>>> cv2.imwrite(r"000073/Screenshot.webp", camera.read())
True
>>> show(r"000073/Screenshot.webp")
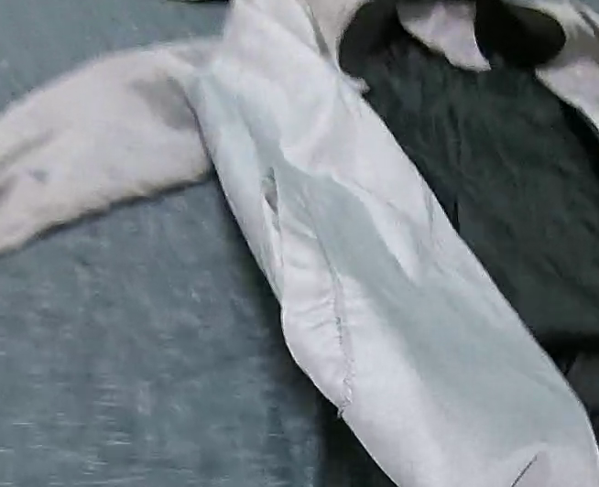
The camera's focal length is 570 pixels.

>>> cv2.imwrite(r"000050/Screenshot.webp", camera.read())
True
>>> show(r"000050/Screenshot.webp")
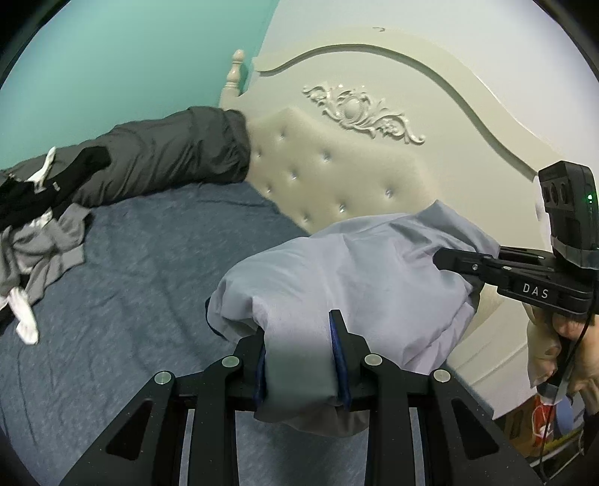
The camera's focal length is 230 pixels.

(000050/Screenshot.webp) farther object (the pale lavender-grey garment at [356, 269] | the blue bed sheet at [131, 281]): blue bed sheet
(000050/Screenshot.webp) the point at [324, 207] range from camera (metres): 0.60
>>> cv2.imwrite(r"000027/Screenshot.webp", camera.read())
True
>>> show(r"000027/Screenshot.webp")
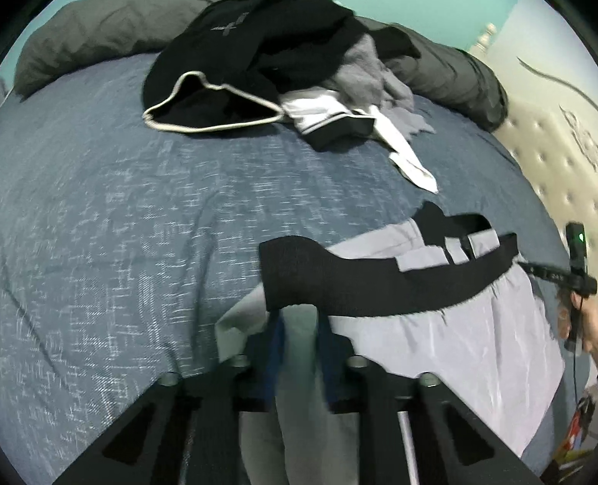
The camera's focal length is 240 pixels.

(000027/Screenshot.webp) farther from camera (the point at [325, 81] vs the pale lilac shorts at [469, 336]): point at [325, 81]
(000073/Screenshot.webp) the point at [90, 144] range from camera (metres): 0.42
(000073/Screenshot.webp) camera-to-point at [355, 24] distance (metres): 0.54
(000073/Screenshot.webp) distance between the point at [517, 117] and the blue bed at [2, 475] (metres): 0.51
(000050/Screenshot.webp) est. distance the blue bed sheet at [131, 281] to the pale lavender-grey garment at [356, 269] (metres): 0.49
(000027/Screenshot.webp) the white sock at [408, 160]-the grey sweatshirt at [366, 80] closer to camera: grey sweatshirt
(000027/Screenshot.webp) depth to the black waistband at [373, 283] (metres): 0.16
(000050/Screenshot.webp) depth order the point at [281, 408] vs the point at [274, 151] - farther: point at [274, 151]
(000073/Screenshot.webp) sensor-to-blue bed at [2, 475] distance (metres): 0.27
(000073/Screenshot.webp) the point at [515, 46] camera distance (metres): 0.58
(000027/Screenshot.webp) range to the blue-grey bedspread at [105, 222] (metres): 0.15
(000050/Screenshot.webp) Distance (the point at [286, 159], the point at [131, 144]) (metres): 0.54
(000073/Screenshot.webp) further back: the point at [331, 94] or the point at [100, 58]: point at [100, 58]
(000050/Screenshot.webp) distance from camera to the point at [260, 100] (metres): 0.68
